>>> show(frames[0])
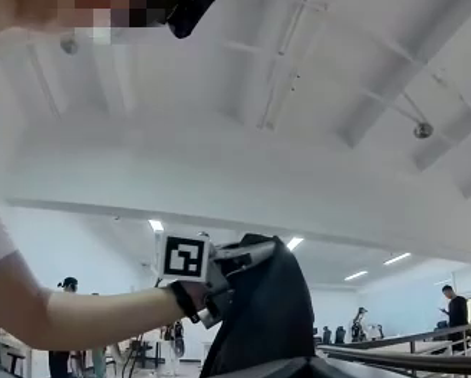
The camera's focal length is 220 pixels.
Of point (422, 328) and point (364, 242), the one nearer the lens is point (364, 242).
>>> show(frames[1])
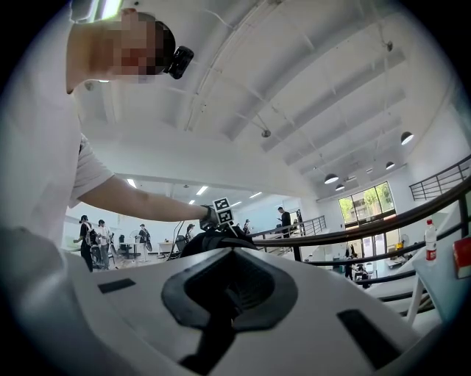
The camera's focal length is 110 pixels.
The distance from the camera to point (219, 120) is 2.32 m.
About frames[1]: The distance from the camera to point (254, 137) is 3.07 m.
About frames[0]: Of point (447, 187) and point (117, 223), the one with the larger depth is point (117, 223).
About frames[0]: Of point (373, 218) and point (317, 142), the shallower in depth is point (373, 218).
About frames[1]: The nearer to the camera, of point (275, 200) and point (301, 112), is point (301, 112).
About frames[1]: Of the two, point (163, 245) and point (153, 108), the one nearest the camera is point (153, 108).
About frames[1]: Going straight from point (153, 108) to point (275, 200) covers 5.27 m.
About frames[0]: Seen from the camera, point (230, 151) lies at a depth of 2.42 m.
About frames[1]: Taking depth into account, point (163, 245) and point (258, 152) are 5.74 m apart.
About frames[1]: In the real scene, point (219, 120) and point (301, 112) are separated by 2.10 m, point to point.
